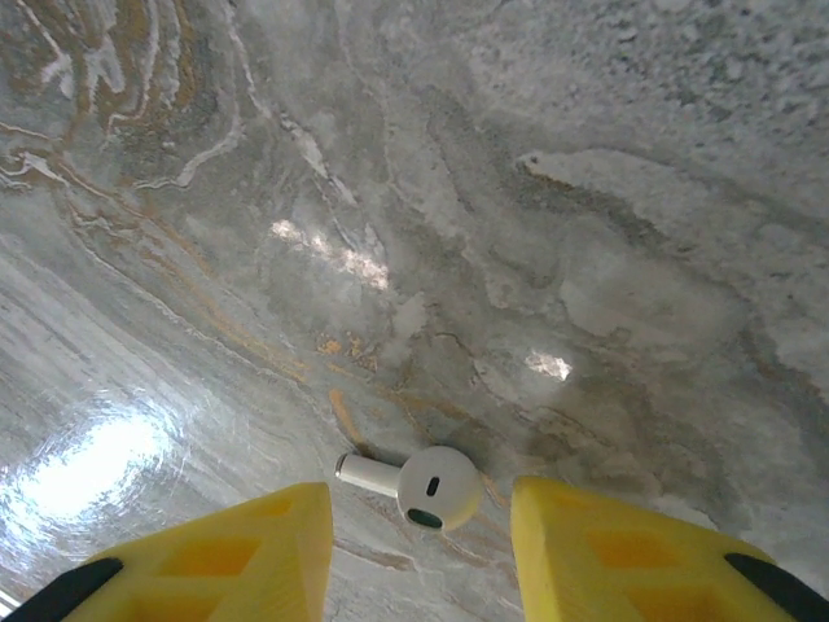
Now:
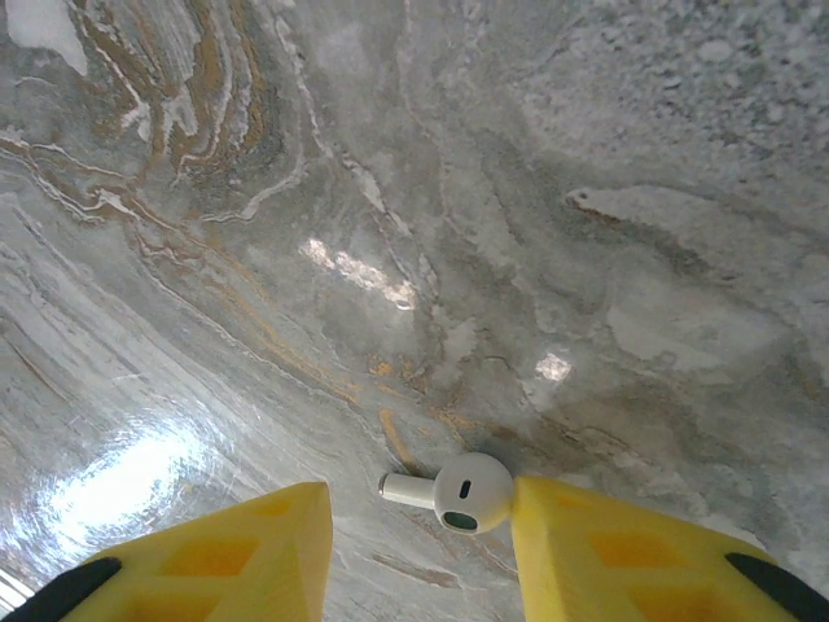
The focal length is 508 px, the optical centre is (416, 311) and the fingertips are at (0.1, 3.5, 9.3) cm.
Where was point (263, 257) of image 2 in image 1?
[202, 227]
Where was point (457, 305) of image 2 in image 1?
[406, 278]
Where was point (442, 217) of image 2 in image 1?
[387, 183]
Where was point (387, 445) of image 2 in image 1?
[338, 426]
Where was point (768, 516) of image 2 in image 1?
[721, 496]
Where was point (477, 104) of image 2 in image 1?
[421, 58]
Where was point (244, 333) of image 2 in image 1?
[186, 309]
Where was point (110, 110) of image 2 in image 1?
[28, 63]
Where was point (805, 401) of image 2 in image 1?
[758, 378]
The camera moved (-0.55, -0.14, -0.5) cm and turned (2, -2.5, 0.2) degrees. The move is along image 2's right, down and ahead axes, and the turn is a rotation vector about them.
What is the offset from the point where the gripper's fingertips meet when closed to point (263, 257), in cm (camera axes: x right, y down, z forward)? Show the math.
In image 1: (202, 227)
Lens distortion: small
With the camera's turn undone = (202, 227) rotated by (-2, 2.5, -0.2) degrees = (228, 247)
Parallax in x = 228 - 263 = -35 px
Pixels from centre = 228 - 416 = -188 px
Depth = (focal length · move right - pixels from centre · move ahead) / parallax = (508 · (-0.55) - (-188) · (-0.5)) / (-35) = (-279.4 - 94) / (-35) = -373.4 / (-35) = 10.7 cm
Right of the camera = (x - centre x) · depth / focal length = (263 - 416) · 10.7 / 508 = -3.2 cm
Down from the camera = (y - centre y) · depth / focal length = (257 - 311) · 10.7 / 508 = -1.1 cm
From the fingertips = (right, down, depth) - fingertips = (-3.2, -1.1, 10.7) - (0.1, 3.5, 9.3) = (-3.3, -4.6, 1.4) cm
Between the fingers? no
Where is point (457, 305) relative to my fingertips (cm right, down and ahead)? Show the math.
In image 1: (406, 278)
Lens distortion: small
With the camera's turn undone = (406, 278) rotated by (-2, 2.5, -0.2) degrees = (428, 296)
Parallax in x = 428 - 457 = -29 px
Pixels from centre = 428 - 416 = 12 px
Depth = (focal length · move right - pixels from centre · move ahead) / parallax = (508 · (-0.55) - 12 · (-0.5)) / (-29) = (-279.4 - (-6)) / (-29) = -273.4 / (-29) = 9.4 cm
Right of the camera = (x - centre x) · depth / focal length = (457 - 416) · 9.4 / 508 = 0.8 cm
Down from the camera = (y - centre y) · depth / focal length = (305 - 311) · 9.4 / 508 = -0.1 cm
From the fingertips = (right, down, depth) - fingertips = (0.8, -0.1, 9.4) - (0.1, 3.5, 9.3) = (0.7, -3.6, 0.1) cm
Between the fingers? no
